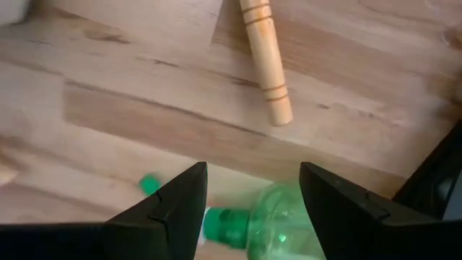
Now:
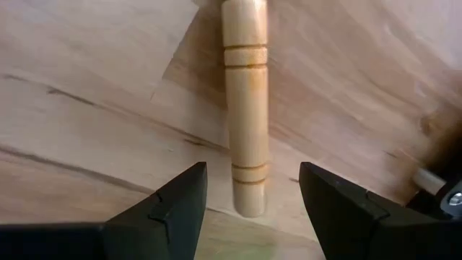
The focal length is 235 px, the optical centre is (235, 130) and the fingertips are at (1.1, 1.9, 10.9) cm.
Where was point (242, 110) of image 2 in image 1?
[259, 49]
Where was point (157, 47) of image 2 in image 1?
[204, 23]
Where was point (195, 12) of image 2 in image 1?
out of view
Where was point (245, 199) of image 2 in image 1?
[274, 113]
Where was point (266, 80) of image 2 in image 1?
[272, 27]
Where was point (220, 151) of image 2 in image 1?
[257, 87]
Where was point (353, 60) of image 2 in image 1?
out of view
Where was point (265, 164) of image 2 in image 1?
[282, 86]
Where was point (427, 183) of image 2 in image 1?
out of view
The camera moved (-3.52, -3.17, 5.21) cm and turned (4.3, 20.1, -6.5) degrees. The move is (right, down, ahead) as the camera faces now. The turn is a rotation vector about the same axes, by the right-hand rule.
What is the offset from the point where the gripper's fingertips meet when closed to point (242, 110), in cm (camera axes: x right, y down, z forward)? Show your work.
Same point in image 1: (259, 49)
Lens distortion: small
Corrected for the turn = (259, 49) rotated by (-4.3, -20.1, 6.5) degrees = (184, 66)
Disparity in x = 184 - 242 = -58 px
Pixels from centre = 184 - 235 = -51 px
Depth = (focal length × move right - pixels from centre × move ahead) / disparity = (235 × (-3.52) - (-51) × 5.21) / (-58) = (-827.2 - (-265.71)) / (-58) = -561.49 / (-58) = 9.7 cm
Right of the camera = (x - centre x) × depth / focal length = (242 - 235) × 9.7 / 235 = 0.3 cm
Down from the camera = (y - centre y) × depth / focal length = (110 - 130) × 9.7 / 235 = -0.8 cm
Offset = (right, down, depth) - fingertips = (0.3, -0.8, 9.7) - (1.1, 1.9, 10.9) = (-0.8, -2.7, -1.2) cm
Between the fingers? no
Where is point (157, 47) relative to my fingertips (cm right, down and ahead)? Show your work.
Same point in image 1: (204, 23)
Lens distortion: small
Corrected for the turn = (204, 23) rotated by (-4.3, -20.1, 6.5) degrees = (128, 26)
Disparity in x = 128 - 157 = -29 px
Pixels from centre = 128 - 235 = -107 px
Depth = (focal length × move right - pixels from centre × move ahead) / disparity = (235 × (-3.52) - (-107) × 5.21) / (-29) = (-827.2 - (-557.47)) / (-29) = -269.73 / (-29) = 9.3 cm
Right of the camera = (x - centre x) × depth / focal length = (157 - 235) × 9.3 / 235 = -3.1 cm
Down from the camera = (y - centre y) × depth / focal length = (47 - 130) × 9.3 / 235 = -3.3 cm
Offset = (right, down, depth) - fingertips = (-3.1, -3.3, 9.3) - (1.1, 1.9, 10.9) = (-4.2, -5.2, -1.6) cm
Between the fingers? no
